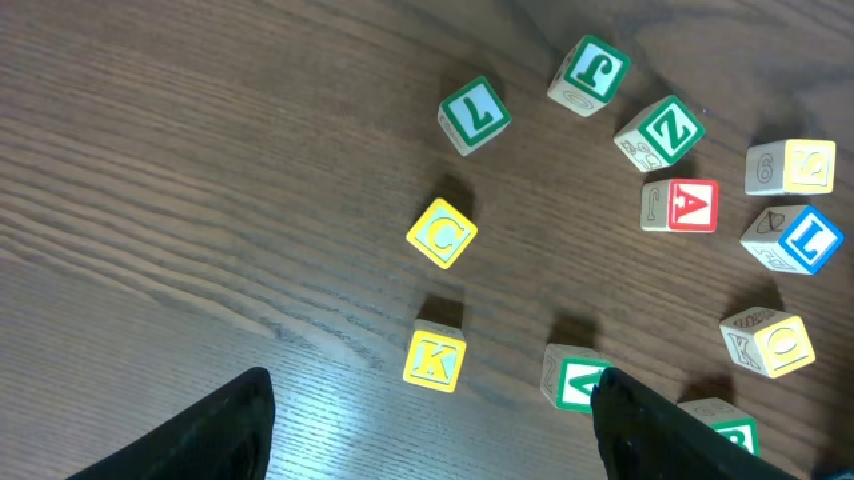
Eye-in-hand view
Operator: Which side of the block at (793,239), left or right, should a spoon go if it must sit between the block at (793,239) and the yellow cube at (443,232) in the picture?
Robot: Left.
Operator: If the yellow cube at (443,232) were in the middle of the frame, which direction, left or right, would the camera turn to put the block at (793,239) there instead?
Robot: Right.
